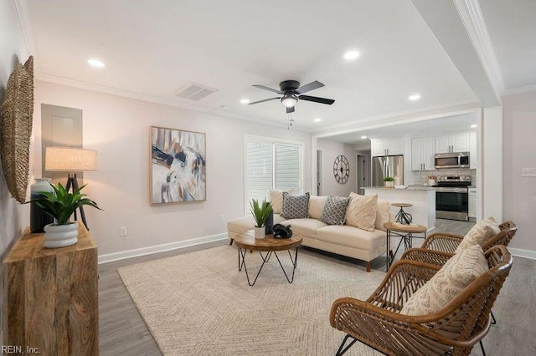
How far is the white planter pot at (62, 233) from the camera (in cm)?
135.1
